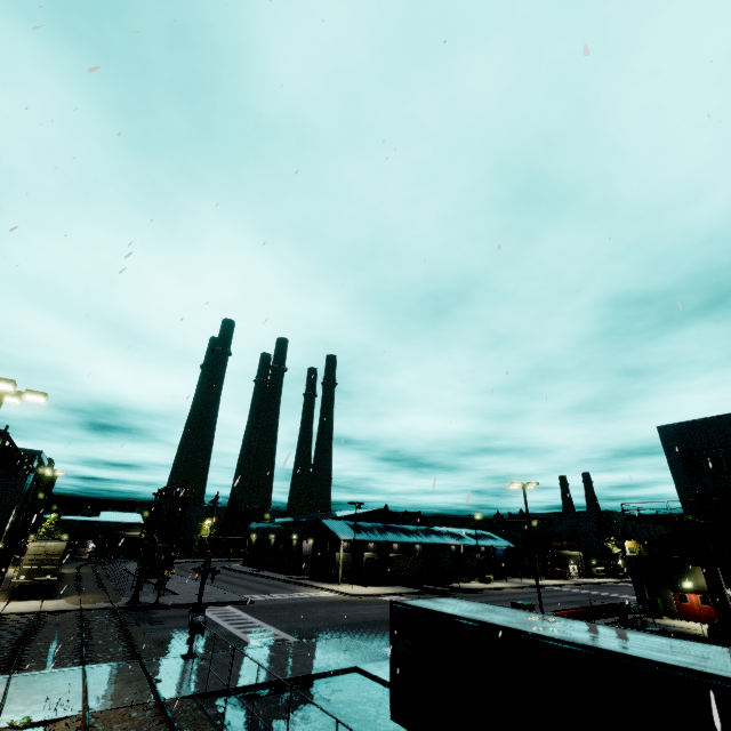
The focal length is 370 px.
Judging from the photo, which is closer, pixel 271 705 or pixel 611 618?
pixel 271 705

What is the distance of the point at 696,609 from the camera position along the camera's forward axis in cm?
3203

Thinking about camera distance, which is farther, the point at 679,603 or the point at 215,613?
the point at 679,603

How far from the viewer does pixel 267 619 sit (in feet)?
89.2

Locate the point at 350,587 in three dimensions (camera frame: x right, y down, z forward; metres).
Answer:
(-1.92, 27.62, 45.44)

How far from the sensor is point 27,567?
1201 inches

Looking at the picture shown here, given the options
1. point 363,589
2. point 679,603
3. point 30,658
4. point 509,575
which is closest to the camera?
point 30,658

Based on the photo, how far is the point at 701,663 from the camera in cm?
616

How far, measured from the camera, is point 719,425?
92.4 ft

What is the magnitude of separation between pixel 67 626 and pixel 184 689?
15515 mm

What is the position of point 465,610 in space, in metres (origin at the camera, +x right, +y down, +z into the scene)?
(2.83, 6.95, 10.37)

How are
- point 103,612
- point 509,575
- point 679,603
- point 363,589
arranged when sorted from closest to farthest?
1. point 103,612
2. point 679,603
3. point 363,589
4. point 509,575

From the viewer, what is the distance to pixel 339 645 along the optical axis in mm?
20062

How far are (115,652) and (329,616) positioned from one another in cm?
1589

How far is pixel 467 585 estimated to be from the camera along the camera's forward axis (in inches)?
2104

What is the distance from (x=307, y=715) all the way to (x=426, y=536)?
51.2 m

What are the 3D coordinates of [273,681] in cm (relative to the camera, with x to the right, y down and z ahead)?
(-373, 1281, 1483)

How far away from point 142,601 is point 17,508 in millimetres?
42821

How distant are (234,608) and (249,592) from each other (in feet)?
34.3

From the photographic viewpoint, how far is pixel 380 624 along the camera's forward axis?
2712 cm

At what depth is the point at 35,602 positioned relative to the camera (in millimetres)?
28734

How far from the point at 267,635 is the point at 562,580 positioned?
6592 cm

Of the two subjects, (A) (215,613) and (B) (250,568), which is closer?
(A) (215,613)
